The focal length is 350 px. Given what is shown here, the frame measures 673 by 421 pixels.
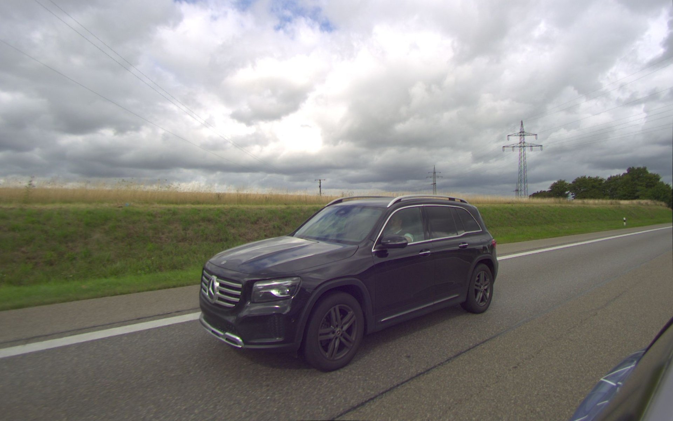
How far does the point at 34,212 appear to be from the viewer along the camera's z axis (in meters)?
8.64

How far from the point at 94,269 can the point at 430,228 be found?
7529 millimetres

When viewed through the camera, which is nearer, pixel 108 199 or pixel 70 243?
pixel 70 243

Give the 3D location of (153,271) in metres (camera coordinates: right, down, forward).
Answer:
(-4.34, 1.51, 8.46)

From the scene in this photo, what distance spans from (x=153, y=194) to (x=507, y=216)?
2184 centimetres

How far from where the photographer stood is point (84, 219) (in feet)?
29.7

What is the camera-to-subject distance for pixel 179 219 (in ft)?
34.7

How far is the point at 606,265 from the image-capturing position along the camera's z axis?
29.5ft

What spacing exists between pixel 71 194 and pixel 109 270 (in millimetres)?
5276

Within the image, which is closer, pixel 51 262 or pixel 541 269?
pixel 51 262

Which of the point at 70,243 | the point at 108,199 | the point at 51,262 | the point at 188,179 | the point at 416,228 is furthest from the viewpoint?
the point at 188,179

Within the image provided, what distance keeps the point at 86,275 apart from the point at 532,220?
90.3 ft

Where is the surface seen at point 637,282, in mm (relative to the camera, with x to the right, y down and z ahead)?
(6209, 1490, 7079)

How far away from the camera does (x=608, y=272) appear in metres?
8.17

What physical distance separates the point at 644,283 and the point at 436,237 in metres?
6.05

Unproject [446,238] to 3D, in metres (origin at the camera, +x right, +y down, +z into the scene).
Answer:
(1.50, 0.40, 4.56)

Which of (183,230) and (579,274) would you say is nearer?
(579,274)

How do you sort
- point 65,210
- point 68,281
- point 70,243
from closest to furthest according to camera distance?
point 68,281 < point 70,243 < point 65,210

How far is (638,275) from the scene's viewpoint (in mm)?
7753

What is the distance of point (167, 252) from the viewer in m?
9.32

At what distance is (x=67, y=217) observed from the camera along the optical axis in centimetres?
891

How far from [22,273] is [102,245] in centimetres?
168

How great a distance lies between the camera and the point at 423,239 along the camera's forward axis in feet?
13.3
